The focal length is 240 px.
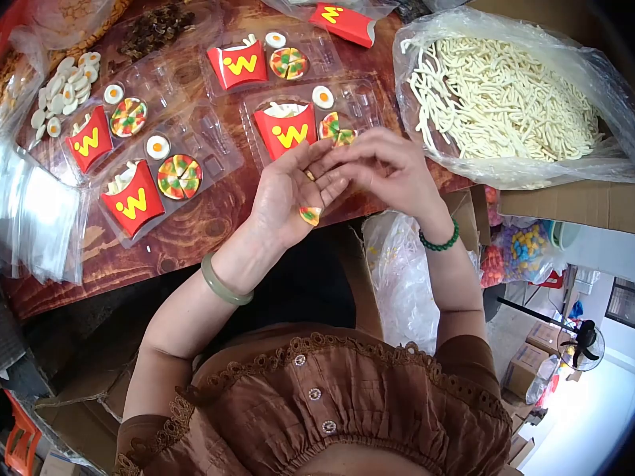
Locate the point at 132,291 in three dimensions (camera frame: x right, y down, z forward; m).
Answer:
(-0.795, 0.229, 0.811)

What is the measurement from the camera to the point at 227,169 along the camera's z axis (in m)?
0.29

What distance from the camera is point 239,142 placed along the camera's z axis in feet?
0.96

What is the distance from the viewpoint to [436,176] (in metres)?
0.41

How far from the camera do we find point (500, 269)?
3.820 ft

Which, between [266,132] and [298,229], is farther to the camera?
[266,132]

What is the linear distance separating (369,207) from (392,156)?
0.14 metres

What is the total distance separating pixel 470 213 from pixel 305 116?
700mm

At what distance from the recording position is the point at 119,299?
79.9 cm

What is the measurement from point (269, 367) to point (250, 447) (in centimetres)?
8.4

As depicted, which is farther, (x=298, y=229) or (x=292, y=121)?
(x=292, y=121)

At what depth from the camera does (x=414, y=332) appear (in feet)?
2.03

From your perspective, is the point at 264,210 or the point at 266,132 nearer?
the point at 264,210

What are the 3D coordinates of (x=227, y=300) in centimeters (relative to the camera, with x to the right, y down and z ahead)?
(-9.8, 6.8, 24.6)

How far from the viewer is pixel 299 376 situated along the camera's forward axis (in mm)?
193

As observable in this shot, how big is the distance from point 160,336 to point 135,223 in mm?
142

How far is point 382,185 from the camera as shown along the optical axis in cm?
24.4

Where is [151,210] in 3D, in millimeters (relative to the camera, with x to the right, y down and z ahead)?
(-200, -35, 244)

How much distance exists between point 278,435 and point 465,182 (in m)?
0.53

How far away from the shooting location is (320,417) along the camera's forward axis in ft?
0.52

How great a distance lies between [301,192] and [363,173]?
0.07m
